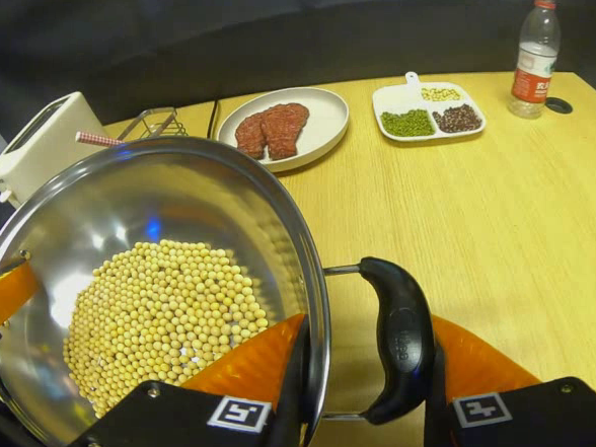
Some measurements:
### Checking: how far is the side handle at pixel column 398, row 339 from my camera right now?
The estimated depth of the side handle at pixel column 398, row 339 from the camera is 10.1 cm.

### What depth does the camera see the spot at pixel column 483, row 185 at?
From the viewpoint of this photo, the spot at pixel column 483, row 185 is 33.0 cm away.

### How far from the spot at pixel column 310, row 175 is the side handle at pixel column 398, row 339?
The distance separating the side handle at pixel column 398, row 339 and the spot at pixel column 310, row 175 is roughly 33.0 cm.

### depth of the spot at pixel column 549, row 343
The depth of the spot at pixel column 549, row 343 is 20.4 cm.

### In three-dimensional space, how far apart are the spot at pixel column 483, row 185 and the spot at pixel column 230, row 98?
The 3D distance between the spot at pixel column 483, row 185 and the spot at pixel column 230, row 98 comes to 48.9 cm.

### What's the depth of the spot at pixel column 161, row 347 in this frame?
Along the camera's viewing axis, the spot at pixel column 161, row 347 is 18.0 cm out.

